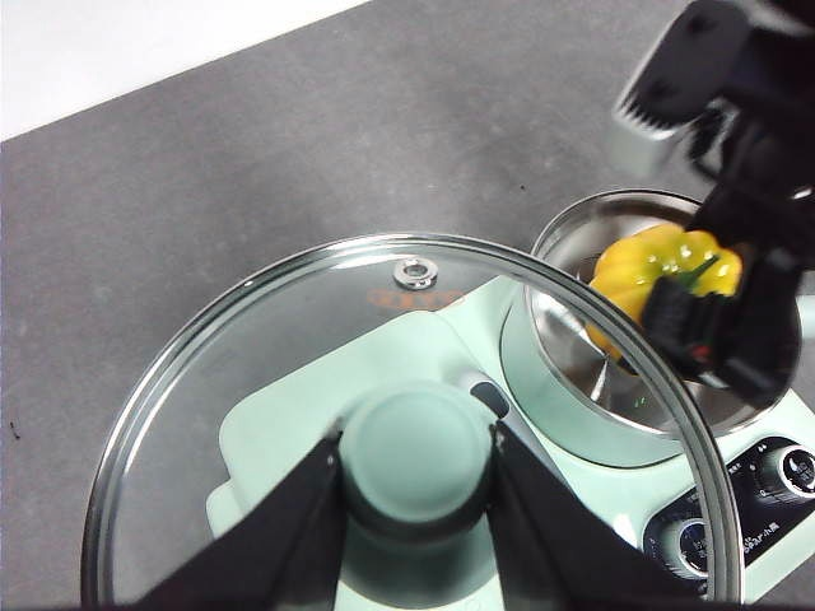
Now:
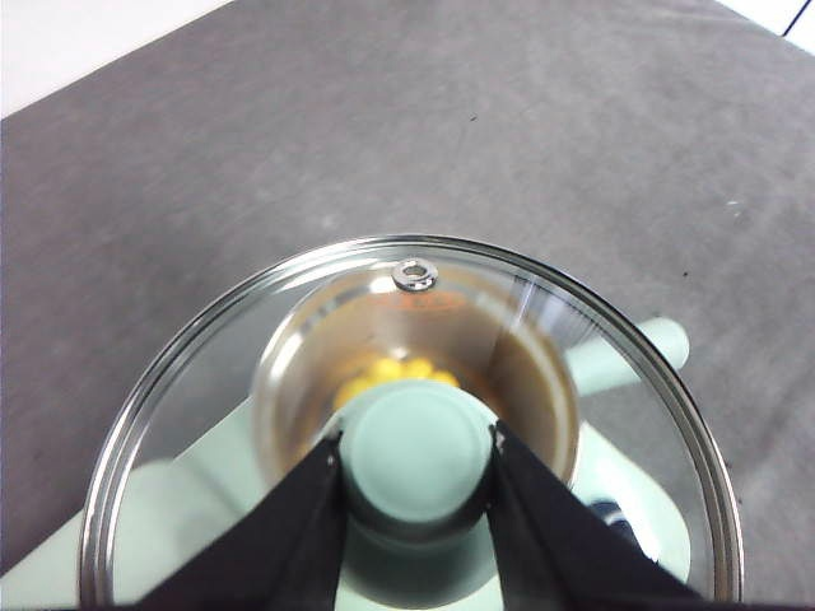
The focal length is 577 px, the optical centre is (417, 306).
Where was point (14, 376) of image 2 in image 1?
[293, 235]
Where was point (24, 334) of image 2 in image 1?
[302, 205]
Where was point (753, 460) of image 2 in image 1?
out of view
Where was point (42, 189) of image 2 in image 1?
[323, 93]
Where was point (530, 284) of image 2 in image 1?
moved
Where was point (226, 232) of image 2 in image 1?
[464, 155]
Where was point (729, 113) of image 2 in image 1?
out of view
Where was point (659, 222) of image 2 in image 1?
out of view
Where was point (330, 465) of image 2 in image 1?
on the gripper
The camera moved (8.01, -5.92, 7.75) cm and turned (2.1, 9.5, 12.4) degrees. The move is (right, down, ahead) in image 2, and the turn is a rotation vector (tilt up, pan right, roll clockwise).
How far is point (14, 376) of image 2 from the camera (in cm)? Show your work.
In image 1: (293, 235)
Lens distortion: small
Corrected for the turn = (293, 235) rotated by (-2.1, -9.5, -12.4) degrees = (179, 293)
Disparity in x = 179 − 14 = 165 px
Pixels from centre = 179 − 417 = -238 px
Depth = (focal length × move right − pixels from centre × move ahead) ÷ disparity = (577 × 8.01 − (-238) × 7.75) ÷ 165 = (4621.77 − (-1844.5)) ÷ 165 = 6466.27 ÷ 165 = 39.2 cm
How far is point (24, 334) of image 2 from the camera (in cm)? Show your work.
In image 1: (302, 205)
Lens distortion: small
Corrected for the turn = (302, 205) rotated by (-2.1, -9.5, -12.4) degrees = (182, 261)
Disparity in x = 182 − 24 = 158 px
Pixels from centre = 182 − 417 = -235 px
Depth = (focal length × move right − pixels from centre × move ahead) ÷ disparity = (577 × 8.01 − (-235) × 7.75) ÷ 158 = (4621.77 − (-1821.25)) ÷ 158 = 6443.02 ÷ 158 = 40.8 cm
